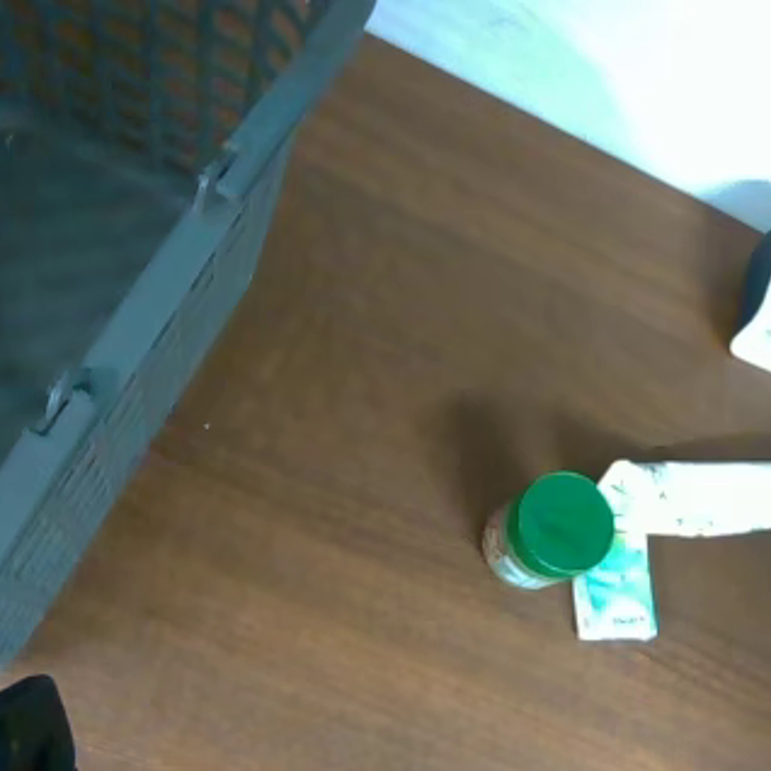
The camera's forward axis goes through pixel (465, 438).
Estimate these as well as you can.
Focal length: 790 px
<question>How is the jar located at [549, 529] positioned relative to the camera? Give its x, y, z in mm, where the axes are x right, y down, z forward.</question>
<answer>(53, 58, 501)</answer>
